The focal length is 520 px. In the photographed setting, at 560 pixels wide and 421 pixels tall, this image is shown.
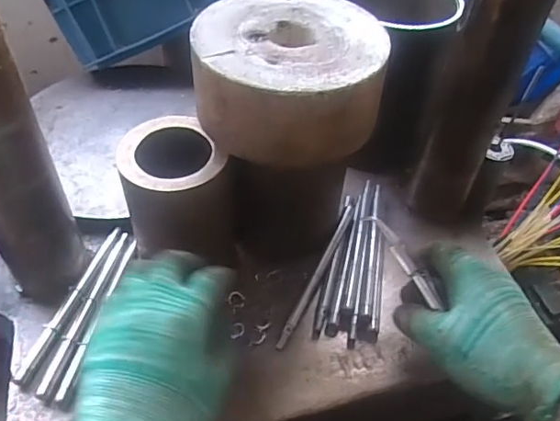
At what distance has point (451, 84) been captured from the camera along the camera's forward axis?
1.519ft

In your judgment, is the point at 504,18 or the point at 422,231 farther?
the point at 422,231

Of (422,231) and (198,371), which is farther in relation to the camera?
(422,231)

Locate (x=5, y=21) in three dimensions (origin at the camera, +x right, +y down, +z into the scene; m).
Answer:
(-0.459, -0.317, 0.877)

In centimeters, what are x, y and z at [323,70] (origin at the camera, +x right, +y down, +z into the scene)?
(3.0, -9.6, 35.1)

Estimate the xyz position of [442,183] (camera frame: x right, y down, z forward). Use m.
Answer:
(0.161, -0.027, 0.508)

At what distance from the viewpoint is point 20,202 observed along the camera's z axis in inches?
15.48

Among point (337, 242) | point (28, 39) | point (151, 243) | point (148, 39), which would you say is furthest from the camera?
point (28, 39)

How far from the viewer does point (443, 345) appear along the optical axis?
13.65 inches

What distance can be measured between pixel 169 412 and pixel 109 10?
48.1 cm

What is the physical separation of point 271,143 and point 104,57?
37.1 cm

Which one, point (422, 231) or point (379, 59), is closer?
point (379, 59)

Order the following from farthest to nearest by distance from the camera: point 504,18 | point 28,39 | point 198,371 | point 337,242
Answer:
point 28,39 → point 337,242 → point 504,18 → point 198,371

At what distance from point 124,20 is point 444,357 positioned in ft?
1.706

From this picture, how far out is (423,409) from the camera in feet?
2.402

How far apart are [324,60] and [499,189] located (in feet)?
1.540

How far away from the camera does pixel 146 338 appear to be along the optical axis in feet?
1.108

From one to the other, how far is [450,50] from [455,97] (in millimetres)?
44

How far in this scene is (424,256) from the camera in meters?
0.406

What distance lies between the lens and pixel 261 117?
0.349m

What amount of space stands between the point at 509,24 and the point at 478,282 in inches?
8.05

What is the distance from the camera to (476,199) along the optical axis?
0.537 meters

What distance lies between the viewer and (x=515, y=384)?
32.2 cm
